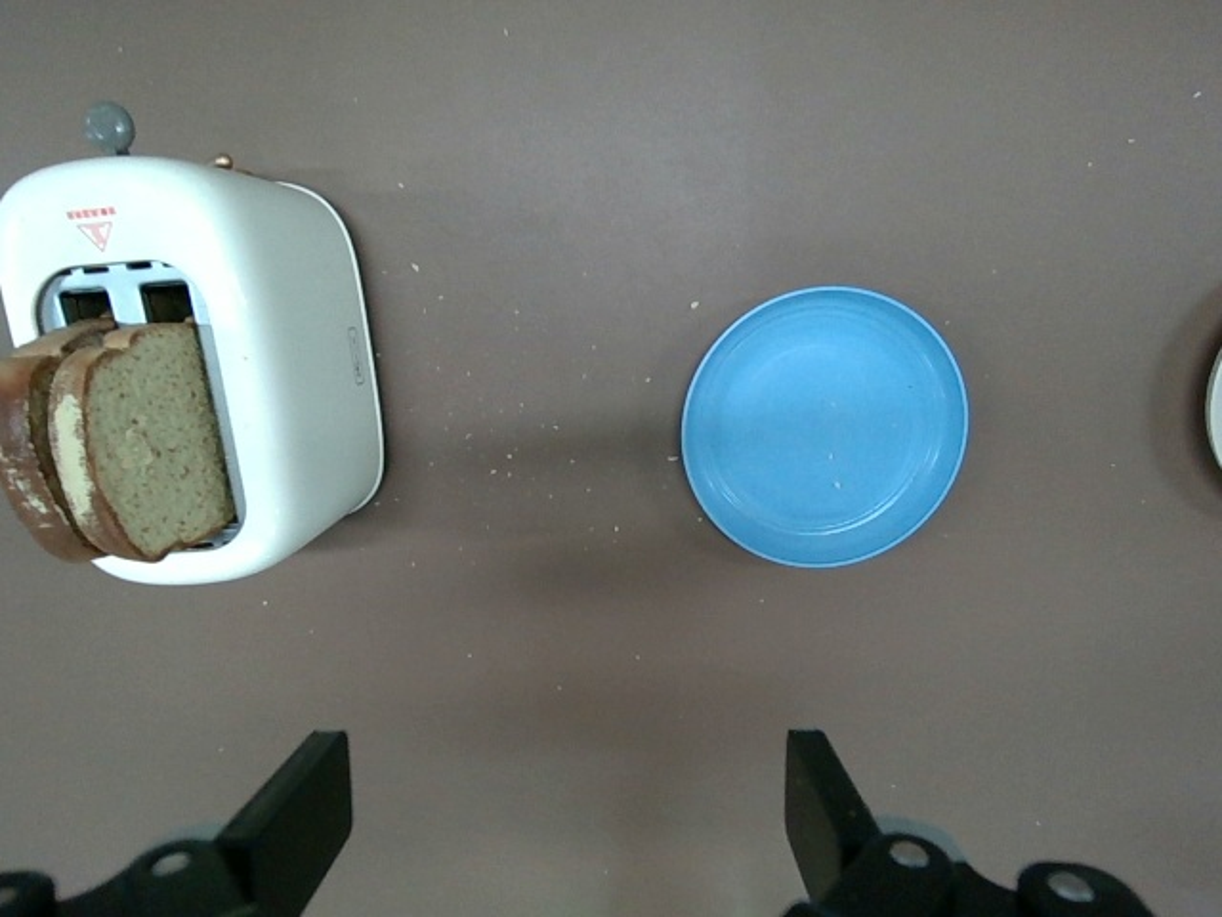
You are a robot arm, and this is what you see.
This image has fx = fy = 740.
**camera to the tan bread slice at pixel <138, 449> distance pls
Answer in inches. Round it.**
13

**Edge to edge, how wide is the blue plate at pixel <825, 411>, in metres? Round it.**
0.20

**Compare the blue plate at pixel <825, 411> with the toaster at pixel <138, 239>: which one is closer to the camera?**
toaster

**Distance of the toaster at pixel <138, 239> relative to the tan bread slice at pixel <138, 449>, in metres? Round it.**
0.11

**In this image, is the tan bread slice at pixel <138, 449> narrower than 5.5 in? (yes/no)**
yes

